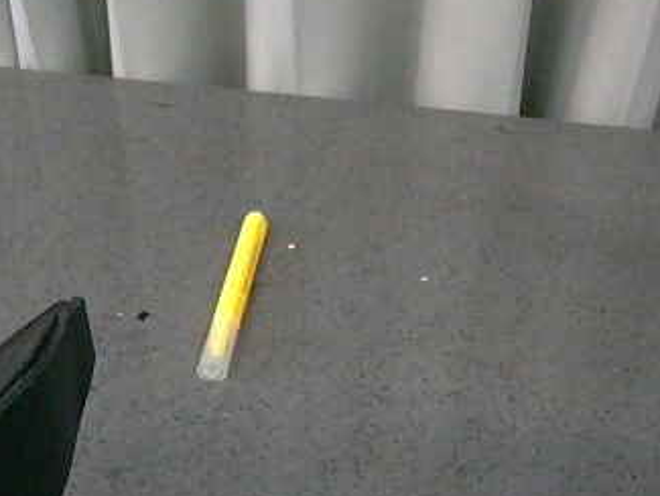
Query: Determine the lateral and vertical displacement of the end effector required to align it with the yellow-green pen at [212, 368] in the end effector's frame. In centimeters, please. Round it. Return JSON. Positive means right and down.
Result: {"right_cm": -7, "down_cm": 23}
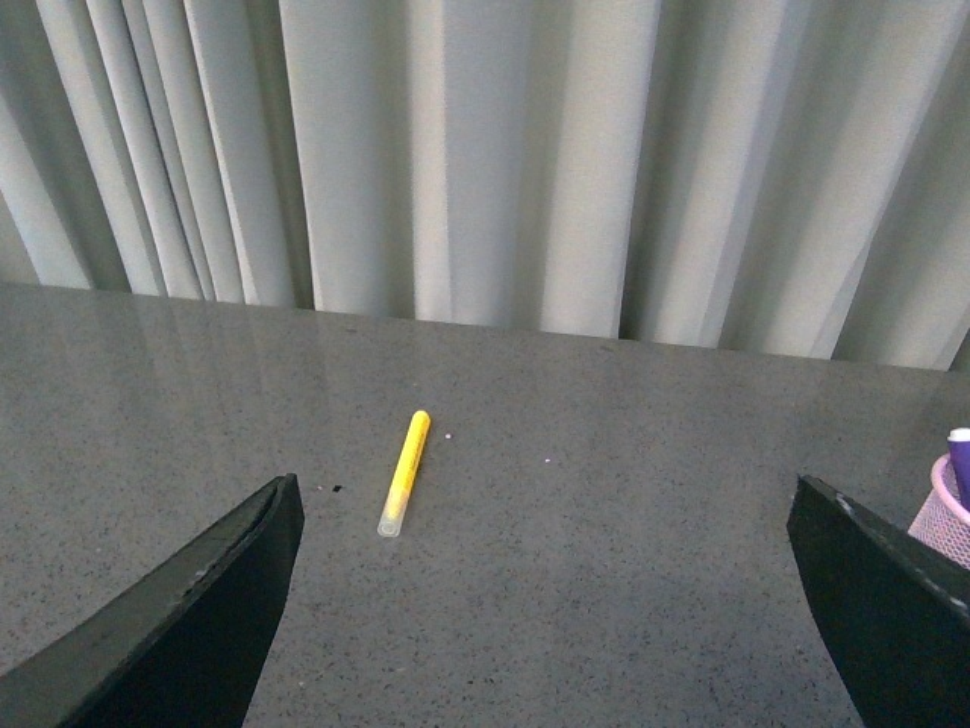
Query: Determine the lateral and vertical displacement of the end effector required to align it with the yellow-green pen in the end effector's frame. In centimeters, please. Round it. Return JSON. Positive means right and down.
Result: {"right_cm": -7, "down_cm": 23}
